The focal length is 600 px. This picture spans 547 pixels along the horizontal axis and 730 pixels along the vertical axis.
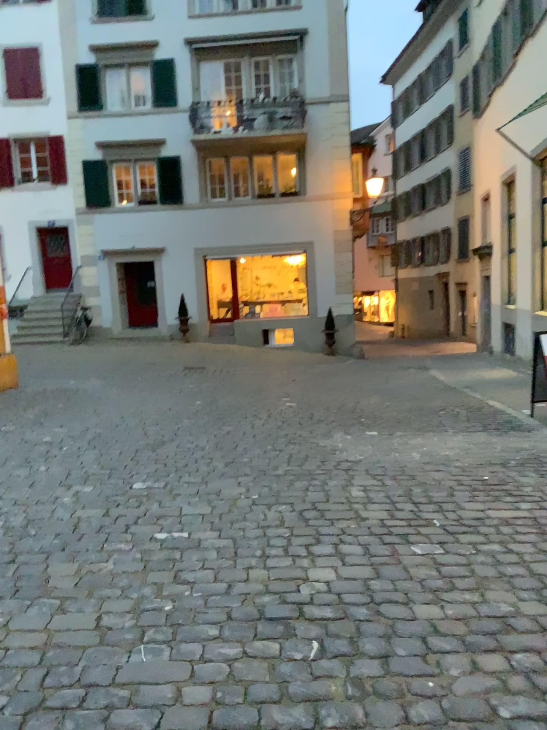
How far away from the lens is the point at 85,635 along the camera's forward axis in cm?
233

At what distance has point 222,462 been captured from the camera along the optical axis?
15.8 feet

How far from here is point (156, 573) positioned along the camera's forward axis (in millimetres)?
2867

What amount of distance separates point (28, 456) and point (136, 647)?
2.95 meters

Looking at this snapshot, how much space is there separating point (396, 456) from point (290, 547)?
6.59 ft

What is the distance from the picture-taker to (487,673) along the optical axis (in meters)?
2.12

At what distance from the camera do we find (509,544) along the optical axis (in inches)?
128

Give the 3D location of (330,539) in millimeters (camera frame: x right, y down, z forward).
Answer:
(318, 992, 3291)

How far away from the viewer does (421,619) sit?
8.05 ft

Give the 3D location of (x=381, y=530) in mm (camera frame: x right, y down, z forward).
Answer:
(618, 979, 3406)

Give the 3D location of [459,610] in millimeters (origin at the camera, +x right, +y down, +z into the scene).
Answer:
(782, 1061, 2529)

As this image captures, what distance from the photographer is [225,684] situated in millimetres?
2051

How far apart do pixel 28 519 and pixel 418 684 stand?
8.10 ft

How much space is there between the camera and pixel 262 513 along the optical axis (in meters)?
3.70

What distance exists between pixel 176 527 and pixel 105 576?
66 cm

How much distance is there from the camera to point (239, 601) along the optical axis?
8.52 ft
